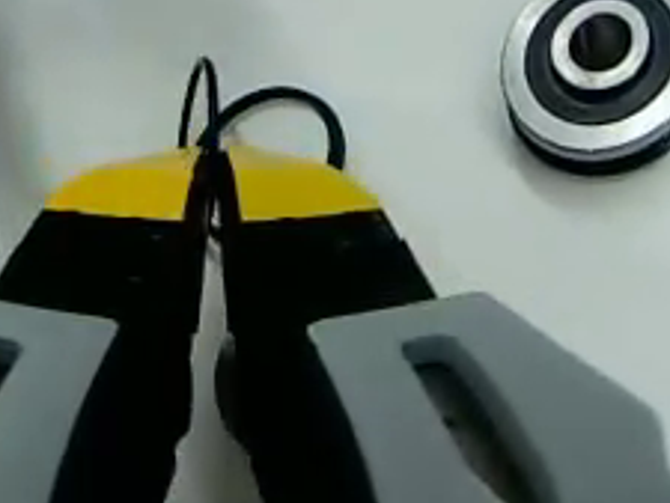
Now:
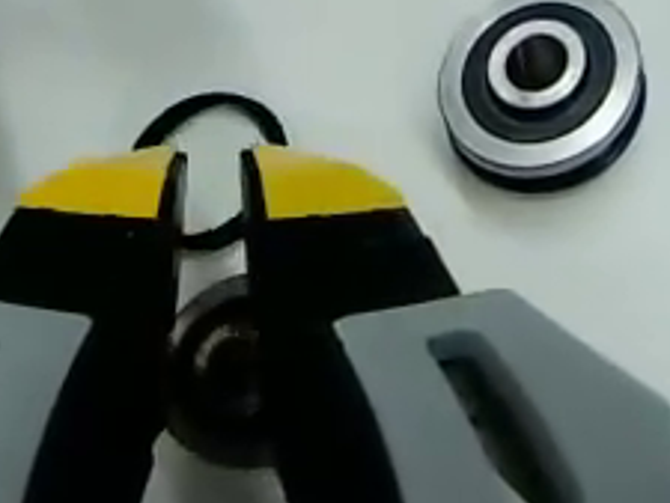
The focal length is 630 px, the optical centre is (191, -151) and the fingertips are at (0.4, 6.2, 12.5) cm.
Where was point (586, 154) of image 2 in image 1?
[649, 137]
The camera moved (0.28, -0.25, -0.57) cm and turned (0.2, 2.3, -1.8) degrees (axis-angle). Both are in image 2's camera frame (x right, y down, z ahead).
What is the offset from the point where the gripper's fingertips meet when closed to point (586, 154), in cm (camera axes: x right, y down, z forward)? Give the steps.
Match in image 1: (649, 137)
Lens distortion: too large to triangulate
Estimated depth ≈ 8.6 cm
Right of the camera ≈ 7.0 cm
Down from the camera ≈ 5.4 cm
Offset = (right, down, depth) − fingertips = (7.0, 5.4, 8.6) − (0.4, 6.2, 12.5) = (6.6, -0.8, -3.9) cm
Would closing now pinch that exact spot? no
